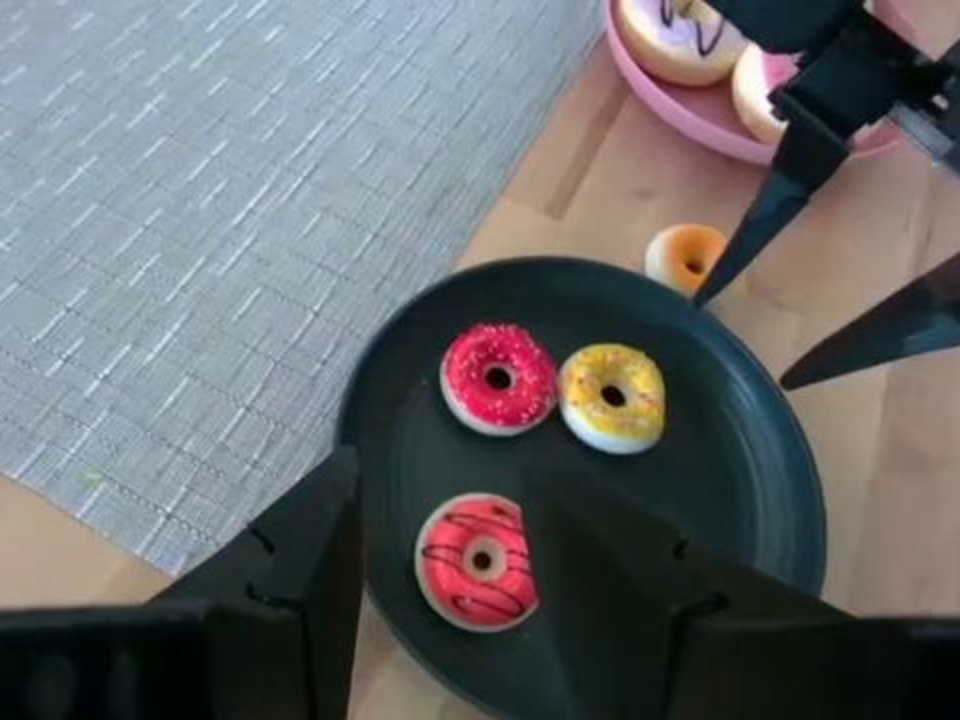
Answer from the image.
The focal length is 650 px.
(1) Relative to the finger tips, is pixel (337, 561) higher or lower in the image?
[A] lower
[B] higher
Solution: A
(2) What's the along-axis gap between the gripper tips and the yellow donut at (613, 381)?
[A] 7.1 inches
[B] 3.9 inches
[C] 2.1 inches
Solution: A
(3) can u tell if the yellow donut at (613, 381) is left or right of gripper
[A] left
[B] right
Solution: B
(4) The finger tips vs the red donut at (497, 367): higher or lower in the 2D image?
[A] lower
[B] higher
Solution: A
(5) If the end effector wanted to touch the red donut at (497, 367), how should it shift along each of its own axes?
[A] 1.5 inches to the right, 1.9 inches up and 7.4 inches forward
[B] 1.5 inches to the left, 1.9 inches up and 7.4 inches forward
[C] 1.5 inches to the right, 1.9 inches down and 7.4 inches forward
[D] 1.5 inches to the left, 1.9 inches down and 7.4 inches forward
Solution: C
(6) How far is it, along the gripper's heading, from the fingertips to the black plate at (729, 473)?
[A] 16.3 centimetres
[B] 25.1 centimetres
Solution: A
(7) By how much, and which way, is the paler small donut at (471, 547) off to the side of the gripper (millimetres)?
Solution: 20 millimetres to the right.
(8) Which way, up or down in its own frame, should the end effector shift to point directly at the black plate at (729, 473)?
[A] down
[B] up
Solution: A
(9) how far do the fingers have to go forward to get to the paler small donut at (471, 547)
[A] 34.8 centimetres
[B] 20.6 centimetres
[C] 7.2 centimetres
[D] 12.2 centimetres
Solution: D
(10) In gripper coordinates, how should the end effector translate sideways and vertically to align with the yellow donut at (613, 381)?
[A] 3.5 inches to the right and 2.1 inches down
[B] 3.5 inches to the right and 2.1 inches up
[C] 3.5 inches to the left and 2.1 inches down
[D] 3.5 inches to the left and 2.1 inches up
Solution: A
